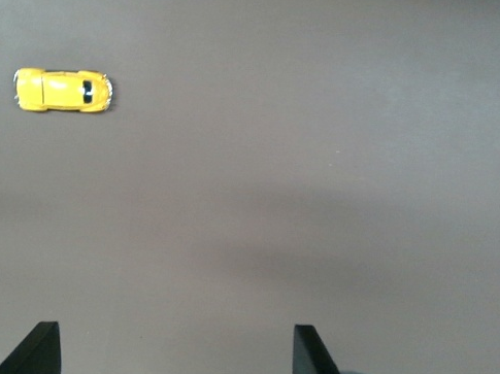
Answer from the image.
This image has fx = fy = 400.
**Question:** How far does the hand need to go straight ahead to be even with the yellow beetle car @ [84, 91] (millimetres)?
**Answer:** Around 301 millimetres forward.

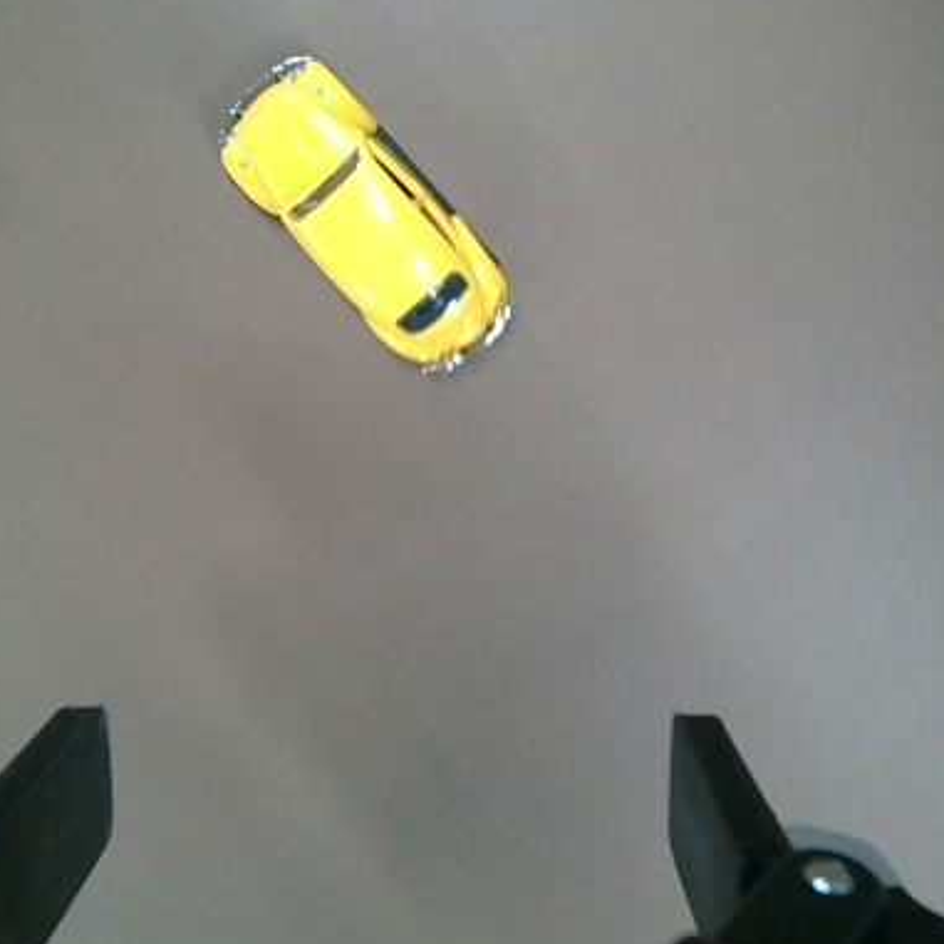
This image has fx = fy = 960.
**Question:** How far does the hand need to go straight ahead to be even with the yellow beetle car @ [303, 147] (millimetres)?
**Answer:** Around 144 millimetres forward.

